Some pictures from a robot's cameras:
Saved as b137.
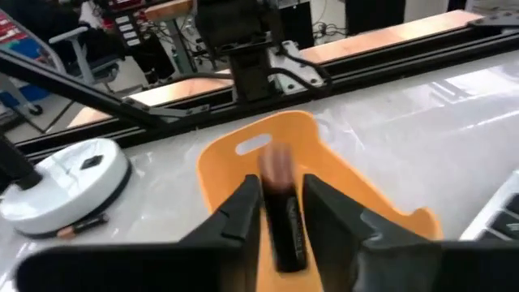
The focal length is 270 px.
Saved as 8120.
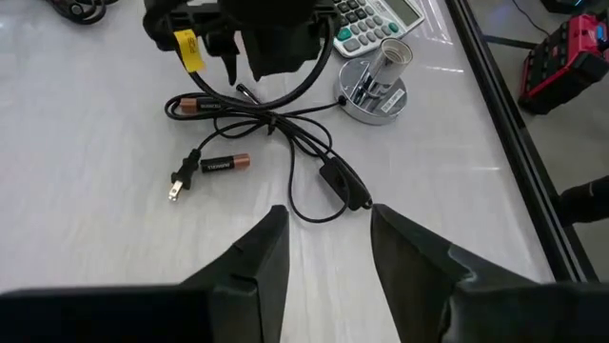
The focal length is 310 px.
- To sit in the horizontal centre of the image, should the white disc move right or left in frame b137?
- right
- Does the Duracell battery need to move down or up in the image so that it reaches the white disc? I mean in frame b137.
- down
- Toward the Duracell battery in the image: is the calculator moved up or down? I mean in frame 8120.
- down
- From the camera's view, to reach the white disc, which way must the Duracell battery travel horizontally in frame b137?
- left
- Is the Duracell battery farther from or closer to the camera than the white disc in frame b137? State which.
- closer
